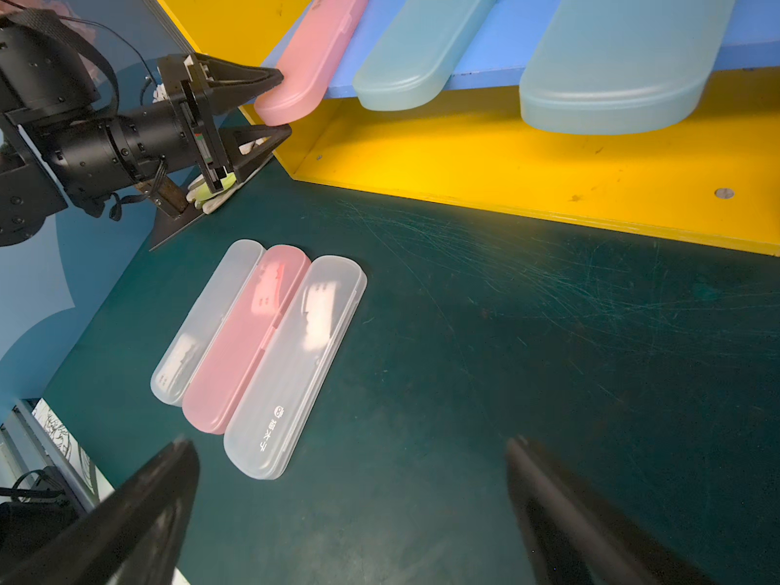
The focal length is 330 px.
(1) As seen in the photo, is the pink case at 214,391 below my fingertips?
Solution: no
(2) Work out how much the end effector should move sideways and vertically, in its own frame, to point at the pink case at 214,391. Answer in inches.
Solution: left 5.8 inches, then down 7.3 inches
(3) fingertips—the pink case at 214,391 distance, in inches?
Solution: 12.6 inches
